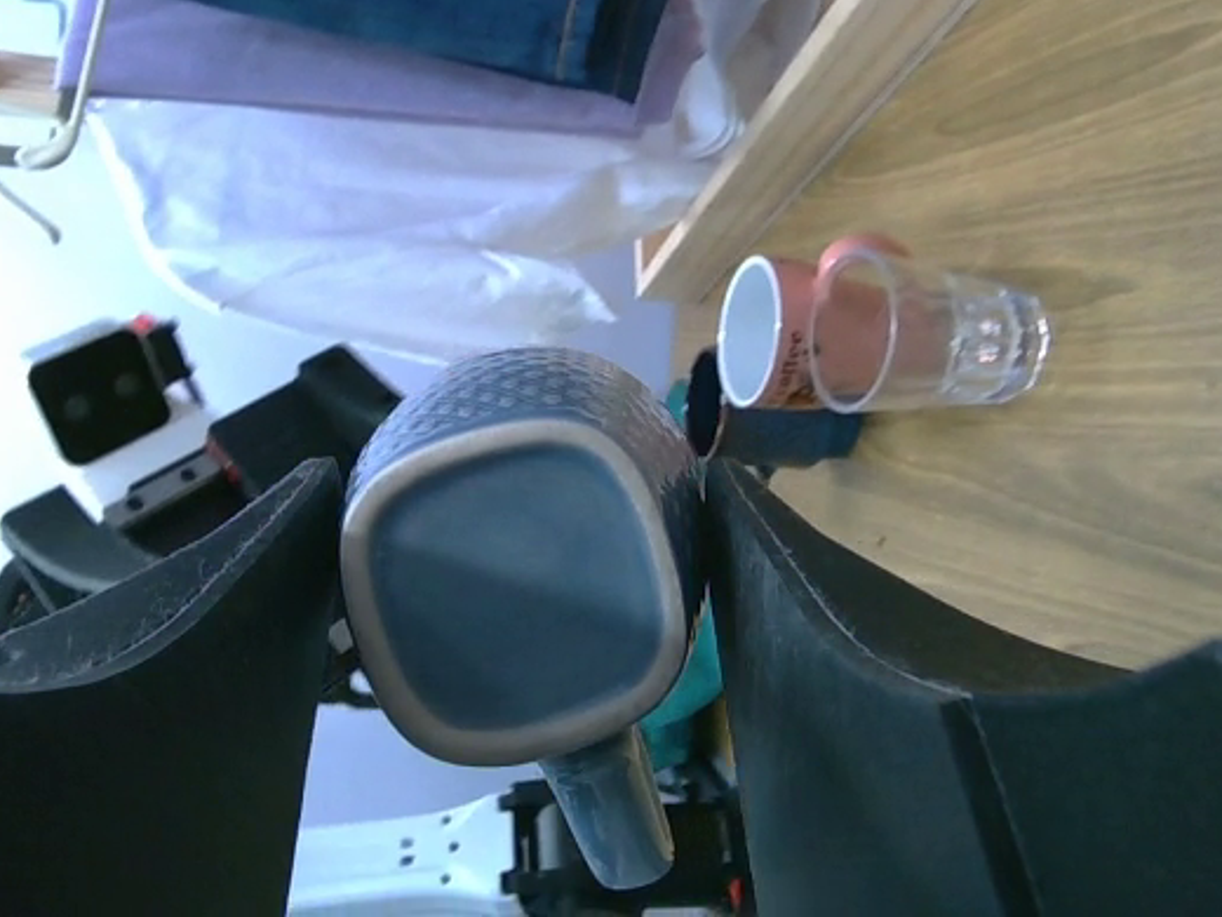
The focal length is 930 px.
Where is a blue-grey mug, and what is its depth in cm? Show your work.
Position in the image: (522, 581)
Edges: (347, 591), (690, 630)
Apparent size = √((690 - 347)² + (630 - 591)²) = 345 px
True size ≈ 4.5 cm
Depth = focal length × true size / apparent size = 930 × 4.5 / 345 = 12.1 cm
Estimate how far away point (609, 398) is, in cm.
13.7
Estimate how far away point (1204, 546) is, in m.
0.277
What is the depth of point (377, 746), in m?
0.839
